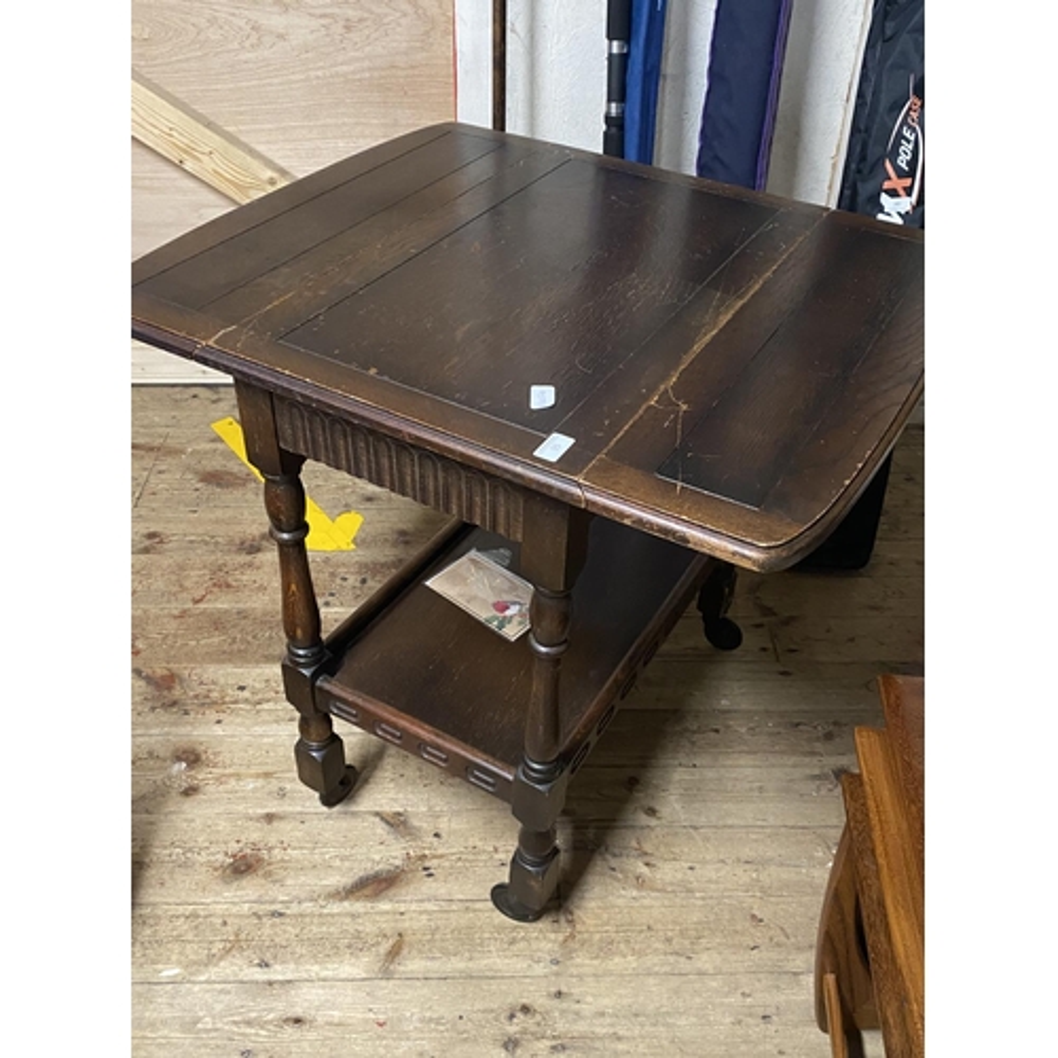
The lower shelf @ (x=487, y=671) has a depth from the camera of eight feet.
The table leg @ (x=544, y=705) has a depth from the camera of seven feet.
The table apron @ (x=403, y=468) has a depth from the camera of seven feet.
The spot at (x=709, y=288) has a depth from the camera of seven feet.
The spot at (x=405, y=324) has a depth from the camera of seven feet.
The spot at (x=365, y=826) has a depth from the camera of eight feet.
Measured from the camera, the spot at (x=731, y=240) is eight feet away.
